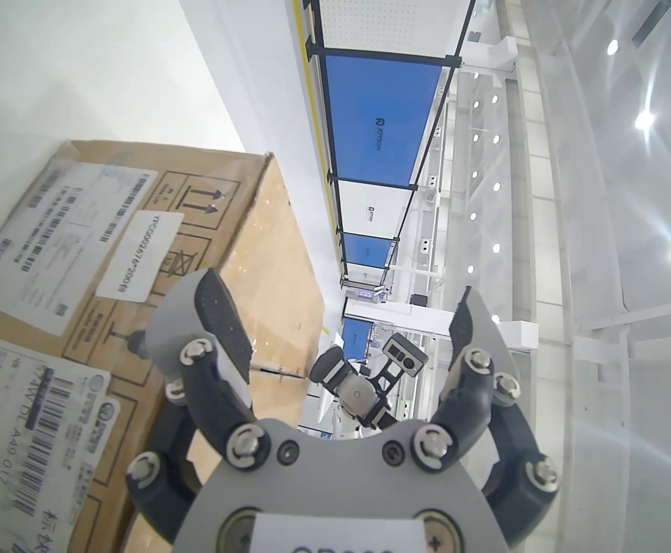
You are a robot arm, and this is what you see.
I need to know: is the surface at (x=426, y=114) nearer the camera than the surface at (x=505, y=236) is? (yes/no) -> Yes
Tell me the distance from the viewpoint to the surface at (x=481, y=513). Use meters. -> 0.05 meters
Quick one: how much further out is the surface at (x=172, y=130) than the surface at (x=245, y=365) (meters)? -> 0.16 meters
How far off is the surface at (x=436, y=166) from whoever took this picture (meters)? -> 6.28 meters
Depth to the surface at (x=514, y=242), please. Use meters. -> 5.19 meters
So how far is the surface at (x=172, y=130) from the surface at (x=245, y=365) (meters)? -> 0.28 meters
